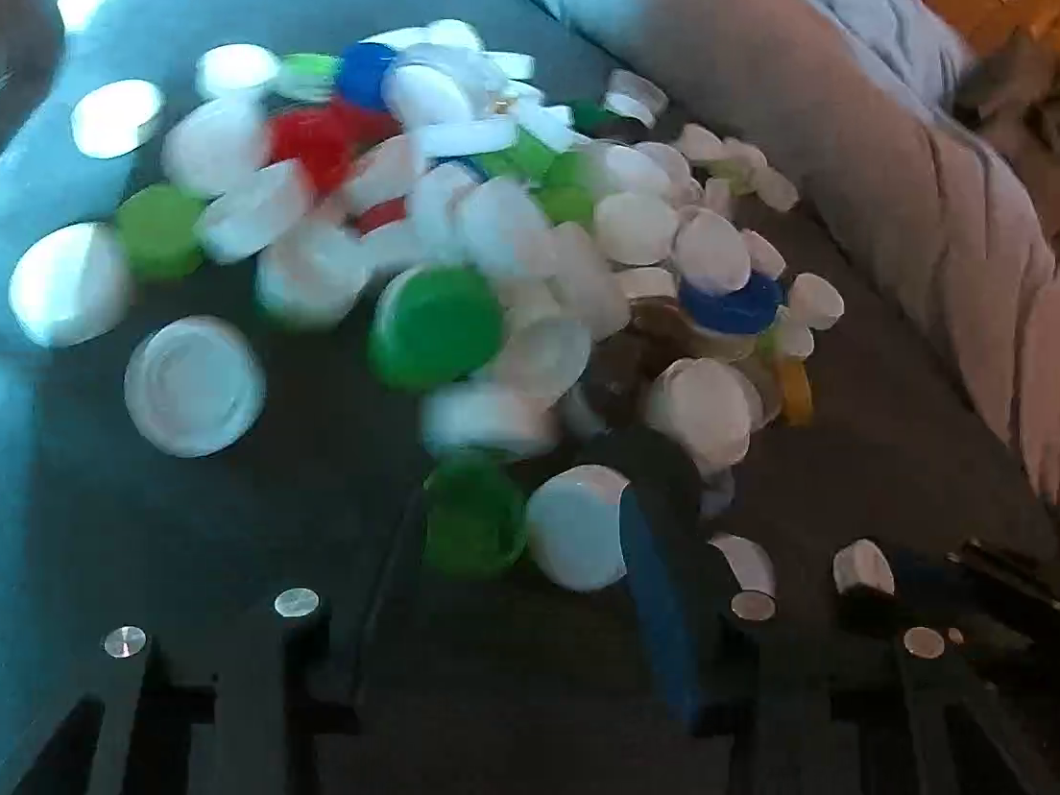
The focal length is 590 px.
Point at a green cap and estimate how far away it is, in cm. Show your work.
Pixel: (474, 521)
Endpoints: (474, 452), (474, 578)
Size in the image = 578 - 452 = 126 px
Real size ~ 3.1 cm
Depth = focal length * real size / size in the image = 590 * 3.1 / 126 = 14.5 cm
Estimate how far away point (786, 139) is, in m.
0.349
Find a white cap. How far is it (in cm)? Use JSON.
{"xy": [578, 524], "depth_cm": 13.6}
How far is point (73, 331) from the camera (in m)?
0.118
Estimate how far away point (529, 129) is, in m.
0.213
